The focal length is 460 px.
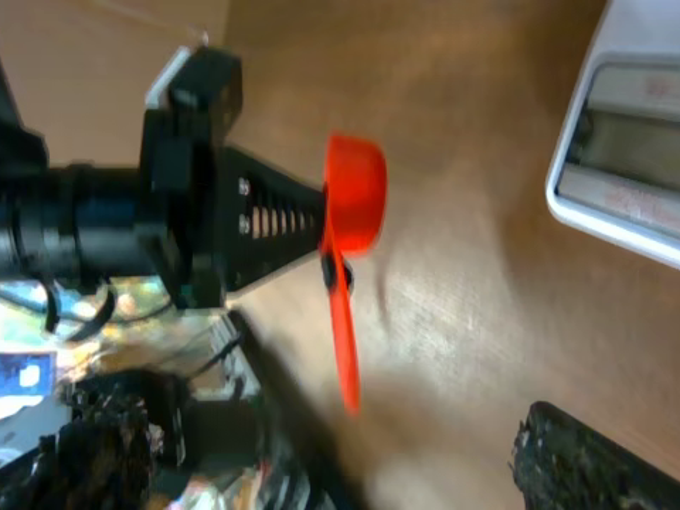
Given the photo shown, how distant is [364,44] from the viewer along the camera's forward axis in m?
0.38

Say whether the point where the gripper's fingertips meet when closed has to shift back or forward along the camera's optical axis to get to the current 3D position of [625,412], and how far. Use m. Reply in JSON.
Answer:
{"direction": "forward", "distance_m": 0.081}

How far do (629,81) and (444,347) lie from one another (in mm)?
160

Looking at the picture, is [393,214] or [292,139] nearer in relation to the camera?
[393,214]

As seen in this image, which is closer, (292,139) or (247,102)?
(292,139)

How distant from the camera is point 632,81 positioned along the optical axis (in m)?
0.17

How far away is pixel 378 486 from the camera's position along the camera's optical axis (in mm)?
306

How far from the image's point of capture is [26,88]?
70.7 cm

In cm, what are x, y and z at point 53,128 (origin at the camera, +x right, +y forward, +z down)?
(-46.5, 73.8, -20.5)

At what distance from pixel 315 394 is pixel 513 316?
0.719ft

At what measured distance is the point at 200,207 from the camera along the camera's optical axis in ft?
0.70

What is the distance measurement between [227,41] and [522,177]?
0.69m

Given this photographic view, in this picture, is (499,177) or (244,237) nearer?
(244,237)

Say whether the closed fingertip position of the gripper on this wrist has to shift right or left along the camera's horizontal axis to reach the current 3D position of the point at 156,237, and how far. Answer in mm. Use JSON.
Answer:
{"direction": "left", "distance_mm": 73}

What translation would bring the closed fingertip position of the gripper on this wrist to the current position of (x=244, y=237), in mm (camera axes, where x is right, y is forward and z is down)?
(-45, 121, -43)

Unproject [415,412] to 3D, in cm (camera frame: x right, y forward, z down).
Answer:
(4.6, 28.1, 9.6)

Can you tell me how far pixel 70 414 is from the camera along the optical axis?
1.040ft

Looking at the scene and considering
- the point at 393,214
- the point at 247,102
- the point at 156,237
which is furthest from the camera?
the point at 247,102

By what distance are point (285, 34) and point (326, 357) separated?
0.38 metres

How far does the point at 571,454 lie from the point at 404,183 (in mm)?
253

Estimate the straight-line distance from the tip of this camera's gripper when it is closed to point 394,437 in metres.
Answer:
0.22

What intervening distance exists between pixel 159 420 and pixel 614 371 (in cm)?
29.0

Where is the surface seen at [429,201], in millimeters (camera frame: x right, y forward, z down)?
(56, 288, -33)

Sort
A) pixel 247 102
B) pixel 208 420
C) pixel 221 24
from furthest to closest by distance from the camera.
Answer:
pixel 221 24
pixel 247 102
pixel 208 420

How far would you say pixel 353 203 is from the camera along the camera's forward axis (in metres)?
0.21

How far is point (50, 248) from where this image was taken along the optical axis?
0.648 feet

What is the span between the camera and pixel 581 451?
72 millimetres
